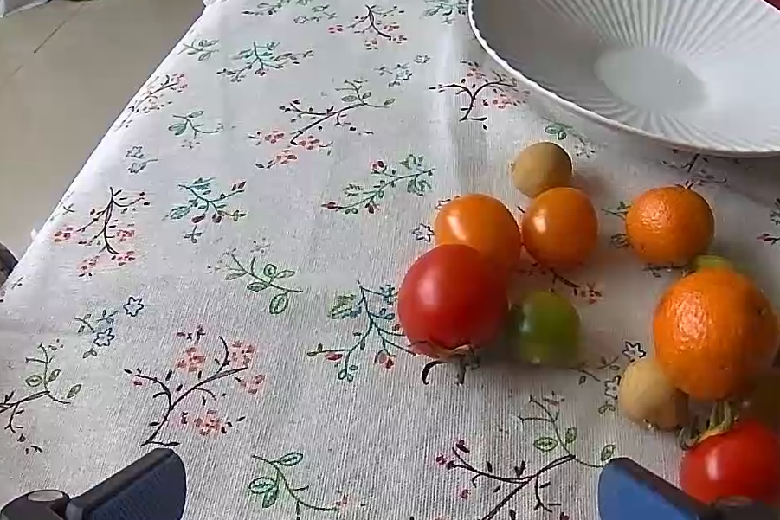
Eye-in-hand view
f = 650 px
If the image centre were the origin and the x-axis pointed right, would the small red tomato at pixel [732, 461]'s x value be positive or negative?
Positive.

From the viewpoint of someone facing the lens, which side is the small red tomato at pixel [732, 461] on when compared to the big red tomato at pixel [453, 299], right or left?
Left.

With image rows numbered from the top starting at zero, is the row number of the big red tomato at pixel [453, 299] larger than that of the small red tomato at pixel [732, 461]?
No.

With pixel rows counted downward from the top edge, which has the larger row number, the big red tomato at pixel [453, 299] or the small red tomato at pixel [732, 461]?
The small red tomato.

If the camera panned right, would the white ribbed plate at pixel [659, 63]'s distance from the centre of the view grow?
No.

